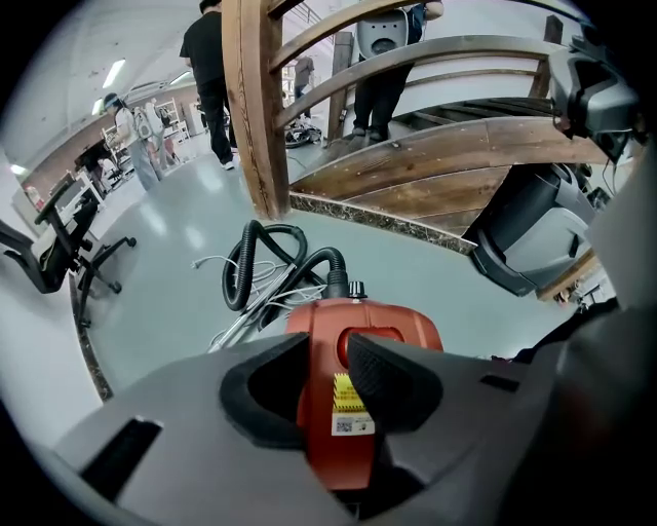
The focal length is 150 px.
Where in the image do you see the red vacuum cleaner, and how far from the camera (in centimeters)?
(416,328), 12.6 centimeters

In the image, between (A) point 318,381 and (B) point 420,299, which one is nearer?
(A) point 318,381

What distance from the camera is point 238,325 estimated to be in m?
0.448

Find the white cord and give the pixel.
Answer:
(213, 257)

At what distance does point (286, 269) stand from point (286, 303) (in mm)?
124

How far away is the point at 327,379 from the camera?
0.097 m

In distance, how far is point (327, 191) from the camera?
29.79 inches

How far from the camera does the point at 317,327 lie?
125 mm

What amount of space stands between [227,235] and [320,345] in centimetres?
83.1

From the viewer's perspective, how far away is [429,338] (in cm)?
12.3

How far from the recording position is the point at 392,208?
0.720 meters

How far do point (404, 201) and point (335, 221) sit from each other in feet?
1.237

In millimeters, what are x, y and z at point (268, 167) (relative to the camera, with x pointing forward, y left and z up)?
(569, 252, 381)

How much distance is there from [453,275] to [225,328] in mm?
1039

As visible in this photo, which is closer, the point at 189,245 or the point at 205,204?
the point at 189,245

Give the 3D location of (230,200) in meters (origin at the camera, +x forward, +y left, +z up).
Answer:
(0.920, 0.672, 0.400)

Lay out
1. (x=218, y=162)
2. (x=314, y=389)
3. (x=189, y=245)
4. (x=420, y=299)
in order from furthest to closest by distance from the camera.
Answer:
1. (x=218, y=162)
2. (x=189, y=245)
3. (x=420, y=299)
4. (x=314, y=389)

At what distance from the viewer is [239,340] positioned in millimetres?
449

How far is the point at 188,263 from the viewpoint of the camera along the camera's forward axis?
60.7 centimetres

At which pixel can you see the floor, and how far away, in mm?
(431, 272), 673 mm
